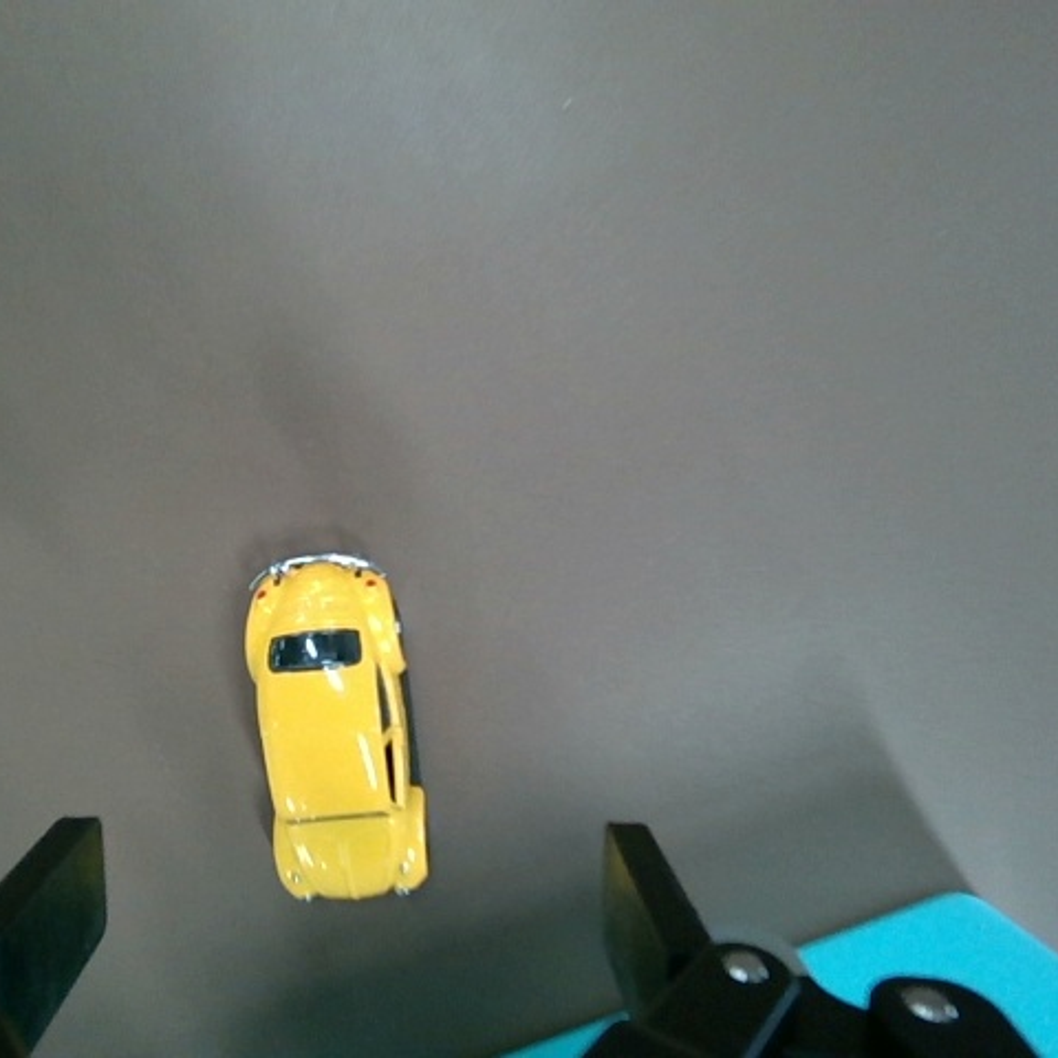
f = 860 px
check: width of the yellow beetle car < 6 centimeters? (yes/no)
yes
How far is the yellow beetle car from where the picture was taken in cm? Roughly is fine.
24 centimeters
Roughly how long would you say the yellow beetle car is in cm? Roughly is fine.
10 centimeters
